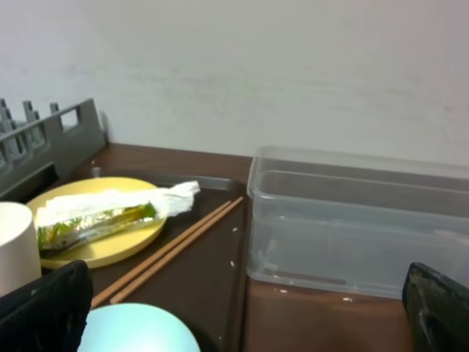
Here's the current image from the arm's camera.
Question: Is the plate near 106,250 within a radius of 22 inches around the gripper fingertips?
Answer: Yes.

Question: How far are the tips of the gripper jaws from the light blue bowl near 130,327? Round it.
Answer: 8 inches.

